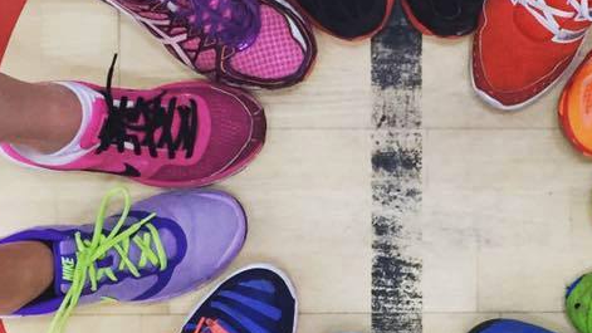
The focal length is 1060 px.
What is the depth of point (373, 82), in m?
1.061
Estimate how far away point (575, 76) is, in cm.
104.4
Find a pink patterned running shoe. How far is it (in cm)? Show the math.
Position in the image: (158, 133)
Endpoints: (0, 146), (267, 128)
Span in the image = √((267 − 0)² + (146 − 128)²) = 268 px
Actual span ≈ 25.2 cm
Distance = focal length × actual span ÷ span in the image = 1060 × 25.2 ÷ 268 = 99.7 cm
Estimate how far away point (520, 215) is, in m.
1.063
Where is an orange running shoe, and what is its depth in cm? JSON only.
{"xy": [541, 11], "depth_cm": 97.7}
